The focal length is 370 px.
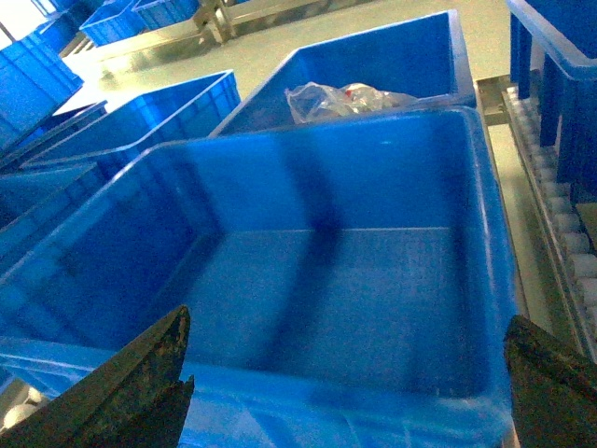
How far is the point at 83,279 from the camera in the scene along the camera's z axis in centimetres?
43.2

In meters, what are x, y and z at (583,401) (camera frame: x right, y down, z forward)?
(0.054, 0.033, 0.072)

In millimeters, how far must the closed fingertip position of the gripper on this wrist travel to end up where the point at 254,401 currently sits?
122

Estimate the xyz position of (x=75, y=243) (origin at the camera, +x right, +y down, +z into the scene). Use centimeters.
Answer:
(-26.3, 1.3, 42.6)

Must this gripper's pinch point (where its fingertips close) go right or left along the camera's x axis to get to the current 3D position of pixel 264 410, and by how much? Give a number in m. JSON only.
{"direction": "left", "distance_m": 0.031}

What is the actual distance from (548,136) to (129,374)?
2.052 feet

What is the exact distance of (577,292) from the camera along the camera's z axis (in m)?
0.390

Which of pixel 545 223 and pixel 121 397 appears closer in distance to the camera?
pixel 121 397

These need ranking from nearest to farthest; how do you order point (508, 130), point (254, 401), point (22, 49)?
point (254, 401) < point (508, 130) < point (22, 49)

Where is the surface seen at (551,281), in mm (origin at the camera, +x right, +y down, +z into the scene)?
(303, 62, 458)

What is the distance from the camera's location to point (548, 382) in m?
0.081

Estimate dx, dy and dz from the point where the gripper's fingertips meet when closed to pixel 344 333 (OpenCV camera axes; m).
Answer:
(0.034, 0.088, 0.304)

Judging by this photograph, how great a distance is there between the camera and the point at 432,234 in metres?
0.474

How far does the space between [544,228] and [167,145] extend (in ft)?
1.724

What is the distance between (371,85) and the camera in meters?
0.867

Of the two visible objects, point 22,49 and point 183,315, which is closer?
point 183,315

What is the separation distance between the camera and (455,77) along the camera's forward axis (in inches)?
18.28

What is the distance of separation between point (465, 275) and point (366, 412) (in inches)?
11.32

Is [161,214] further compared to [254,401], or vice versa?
[161,214]

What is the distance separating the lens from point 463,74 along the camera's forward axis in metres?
0.467

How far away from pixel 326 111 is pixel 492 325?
1.720 feet

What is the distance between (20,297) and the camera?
1.216ft

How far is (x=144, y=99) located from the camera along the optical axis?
1076mm

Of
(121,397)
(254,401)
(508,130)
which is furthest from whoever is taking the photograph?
(508,130)

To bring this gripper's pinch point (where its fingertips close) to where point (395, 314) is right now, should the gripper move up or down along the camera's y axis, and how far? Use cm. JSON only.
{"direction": "down", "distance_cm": 6.7}

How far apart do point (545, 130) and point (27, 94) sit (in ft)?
3.763

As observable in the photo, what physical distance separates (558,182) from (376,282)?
0.266 m
